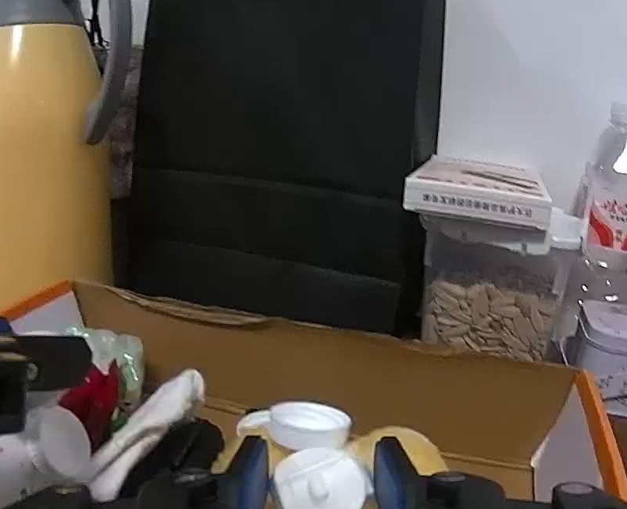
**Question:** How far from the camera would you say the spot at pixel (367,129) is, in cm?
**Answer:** Close to 42.7 centimeters.

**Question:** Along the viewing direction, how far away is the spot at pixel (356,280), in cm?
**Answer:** Its depth is about 45.3 centimeters.

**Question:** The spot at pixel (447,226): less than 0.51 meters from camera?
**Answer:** yes

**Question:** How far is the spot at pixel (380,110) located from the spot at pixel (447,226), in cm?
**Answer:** About 9.9 centimeters.

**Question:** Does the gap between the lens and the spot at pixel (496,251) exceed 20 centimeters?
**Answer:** yes

